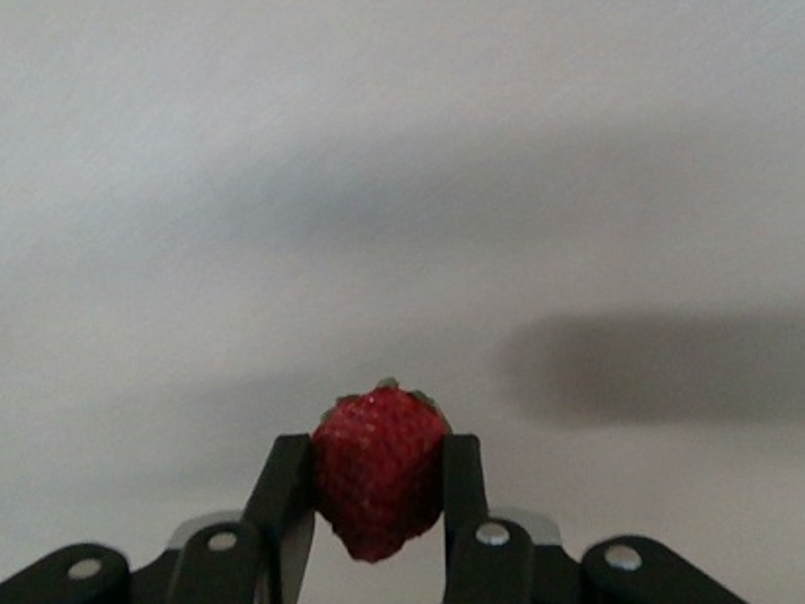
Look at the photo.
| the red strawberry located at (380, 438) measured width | 30 mm. |
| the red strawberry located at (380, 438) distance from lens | 147 mm. |
